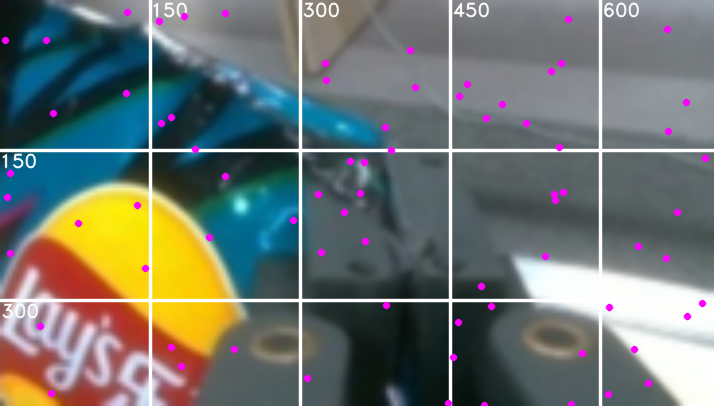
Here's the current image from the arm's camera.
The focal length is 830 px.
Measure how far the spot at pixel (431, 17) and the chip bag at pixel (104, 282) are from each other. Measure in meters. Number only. 1.84
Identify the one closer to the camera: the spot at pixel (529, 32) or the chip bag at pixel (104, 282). chip bag at pixel (104, 282)
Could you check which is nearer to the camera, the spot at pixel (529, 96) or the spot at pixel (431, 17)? spot at pixel (529, 96)
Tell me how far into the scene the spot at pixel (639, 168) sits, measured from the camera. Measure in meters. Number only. 1.41
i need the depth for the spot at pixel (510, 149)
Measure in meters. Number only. 1.50
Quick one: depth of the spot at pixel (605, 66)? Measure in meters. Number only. 1.66
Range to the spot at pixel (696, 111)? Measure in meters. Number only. 1.51
